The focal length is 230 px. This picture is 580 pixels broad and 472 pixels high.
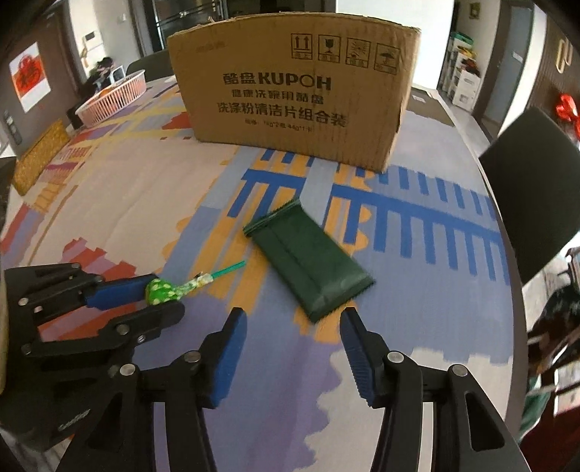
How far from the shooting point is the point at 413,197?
0.653 ft

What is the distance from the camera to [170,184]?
0.23 m

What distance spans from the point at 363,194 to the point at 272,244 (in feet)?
0.33

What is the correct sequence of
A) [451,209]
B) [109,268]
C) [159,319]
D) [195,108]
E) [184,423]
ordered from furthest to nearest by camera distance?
1. [195,108]
2. [451,209]
3. [109,268]
4. [159,319]
5. [184,423]

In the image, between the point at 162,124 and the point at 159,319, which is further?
the point at 162,124

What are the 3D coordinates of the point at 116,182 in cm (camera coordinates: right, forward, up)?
(-23.4, 24.2, 7.7)

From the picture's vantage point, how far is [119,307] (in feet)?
0.48

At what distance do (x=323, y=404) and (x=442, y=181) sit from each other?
0.25 m

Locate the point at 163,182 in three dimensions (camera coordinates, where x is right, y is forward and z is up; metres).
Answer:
(-0.142, 0.227, 0.062)

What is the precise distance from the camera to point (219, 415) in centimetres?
10.6

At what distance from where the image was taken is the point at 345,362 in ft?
0.41

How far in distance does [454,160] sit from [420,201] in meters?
0.12

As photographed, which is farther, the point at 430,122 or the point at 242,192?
the point at 430,122

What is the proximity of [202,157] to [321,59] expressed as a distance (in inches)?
6.77

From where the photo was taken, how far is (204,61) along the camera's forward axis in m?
0.16

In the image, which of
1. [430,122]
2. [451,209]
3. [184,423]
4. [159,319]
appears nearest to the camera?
[184,423]

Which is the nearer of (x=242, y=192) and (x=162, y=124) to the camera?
(x=242, y=192)

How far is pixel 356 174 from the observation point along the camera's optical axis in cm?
21.7

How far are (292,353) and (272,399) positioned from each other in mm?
33

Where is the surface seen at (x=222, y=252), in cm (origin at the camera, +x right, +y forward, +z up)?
(-5.2, 17.3, -1.2)

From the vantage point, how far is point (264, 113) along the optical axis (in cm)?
20.3

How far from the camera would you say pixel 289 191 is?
206 millimetres

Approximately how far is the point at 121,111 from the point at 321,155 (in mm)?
601
